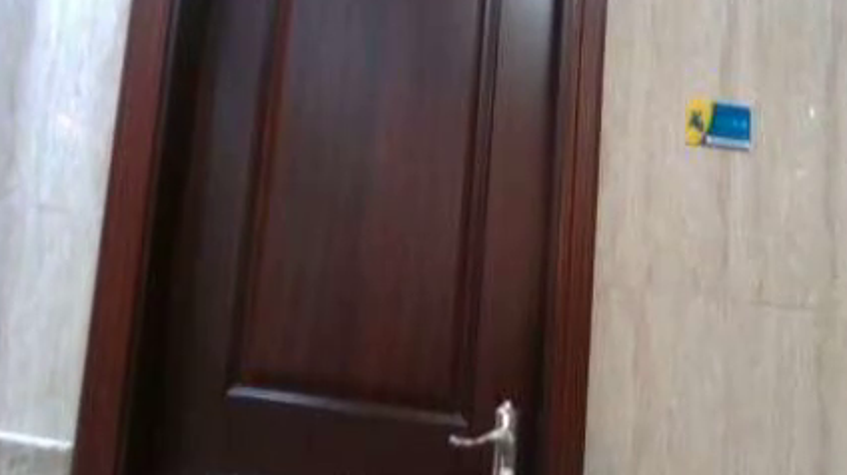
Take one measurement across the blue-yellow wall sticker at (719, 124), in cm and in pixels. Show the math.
True size ≈ 11.9 cm
Edges: (686, 122), (751, 126)
Size in pixels = √((751 - 686)² + (126 - 122)²) = 65 px
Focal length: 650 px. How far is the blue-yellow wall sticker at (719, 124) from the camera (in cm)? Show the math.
Distance = focal length × true size / size in pixels = 650 × 11.9 / 65 = 119.0 cm
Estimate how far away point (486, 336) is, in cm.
116.1
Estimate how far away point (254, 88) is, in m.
1.178
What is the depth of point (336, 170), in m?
1.179
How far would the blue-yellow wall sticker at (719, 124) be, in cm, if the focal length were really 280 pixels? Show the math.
Distance = focal length × true size / size in pixels = 280 × 11.9 / 65 = 51.3 cm
